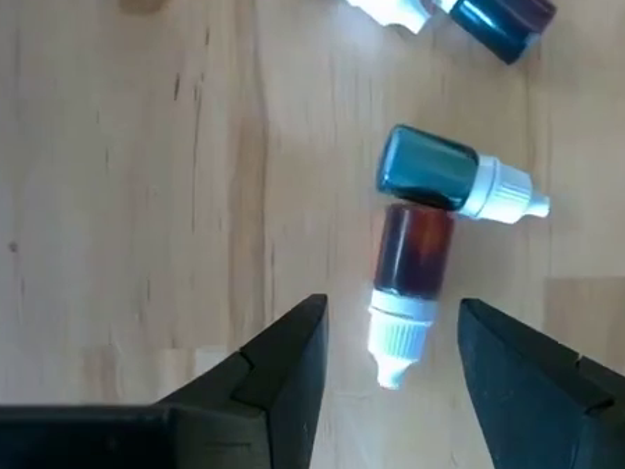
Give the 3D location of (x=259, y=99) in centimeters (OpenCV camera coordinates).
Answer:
(-1.4, -3.7, 12.7)

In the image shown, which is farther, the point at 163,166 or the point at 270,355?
the point at 163,166

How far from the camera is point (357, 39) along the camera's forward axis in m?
0.128

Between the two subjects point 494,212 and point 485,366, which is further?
point 494,212

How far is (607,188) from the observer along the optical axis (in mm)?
127

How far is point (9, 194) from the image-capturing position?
0.127 meters

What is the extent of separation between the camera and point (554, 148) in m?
0.127

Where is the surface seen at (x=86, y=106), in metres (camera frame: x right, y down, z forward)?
(-0.060, -0.034, 0.127)

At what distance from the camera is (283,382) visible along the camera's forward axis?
2.55 inches

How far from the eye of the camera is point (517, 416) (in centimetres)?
7.3

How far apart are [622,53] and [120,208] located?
0.153 m

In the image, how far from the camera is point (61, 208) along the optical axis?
127 mm

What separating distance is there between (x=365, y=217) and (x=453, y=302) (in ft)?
0.116

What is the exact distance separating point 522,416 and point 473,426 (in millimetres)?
62

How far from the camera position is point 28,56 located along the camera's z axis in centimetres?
12.7

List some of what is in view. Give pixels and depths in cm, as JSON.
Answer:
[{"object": "maroon bottle", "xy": [415, 252], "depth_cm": 11.2}]

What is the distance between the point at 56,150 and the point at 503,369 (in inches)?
4.83

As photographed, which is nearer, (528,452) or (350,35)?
(528,452)
